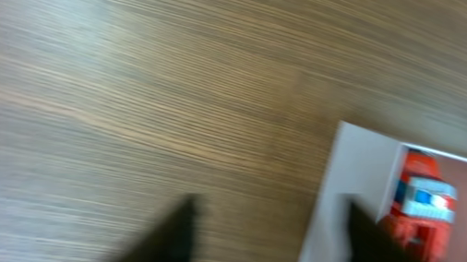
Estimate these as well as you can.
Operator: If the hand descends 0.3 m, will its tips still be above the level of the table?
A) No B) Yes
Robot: A
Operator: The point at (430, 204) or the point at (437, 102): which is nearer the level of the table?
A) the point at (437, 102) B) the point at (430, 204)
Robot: A
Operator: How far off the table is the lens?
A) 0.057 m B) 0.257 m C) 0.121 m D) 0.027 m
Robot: B
